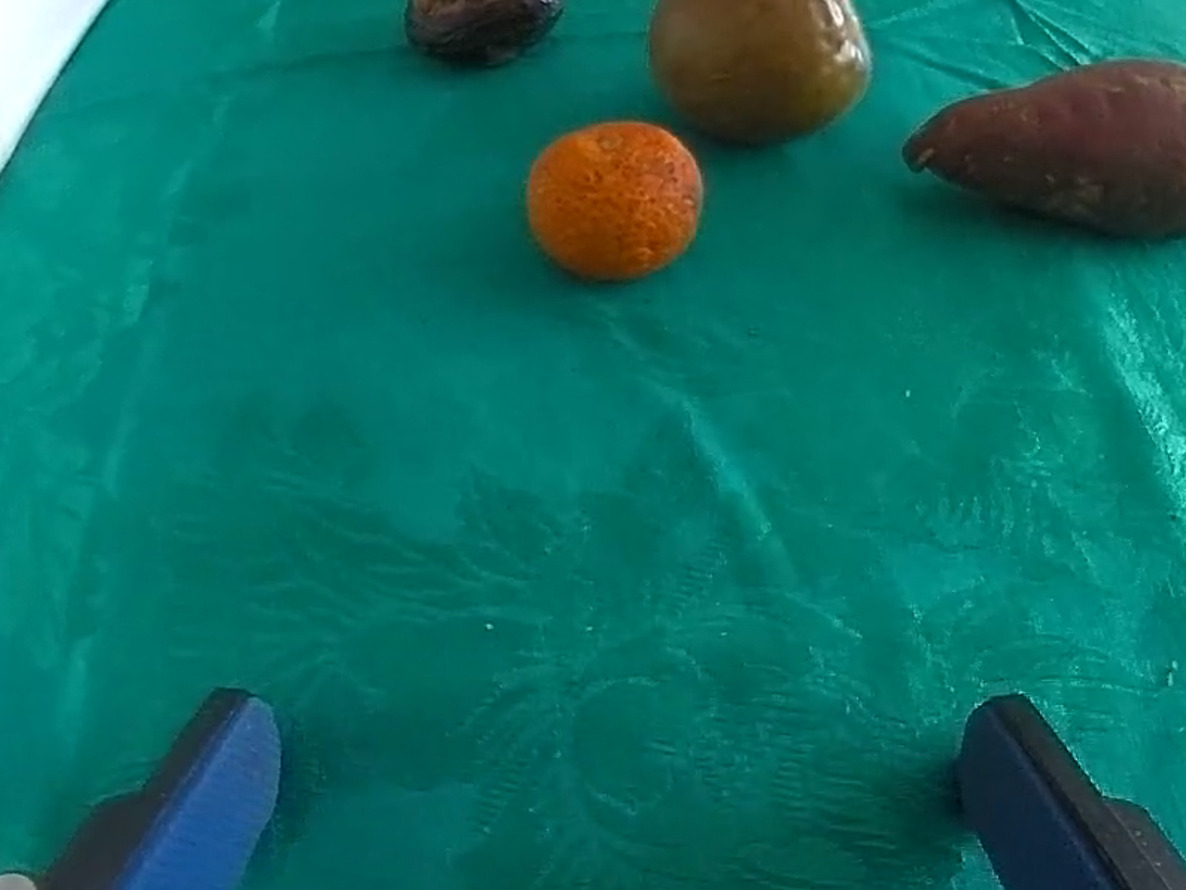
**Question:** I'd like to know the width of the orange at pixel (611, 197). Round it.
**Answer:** 3 centimeters

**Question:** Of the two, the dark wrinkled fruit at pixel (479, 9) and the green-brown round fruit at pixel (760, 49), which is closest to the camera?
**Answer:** The green-brown round fruit

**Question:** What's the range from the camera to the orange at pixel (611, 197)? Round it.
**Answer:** 15 centimeters

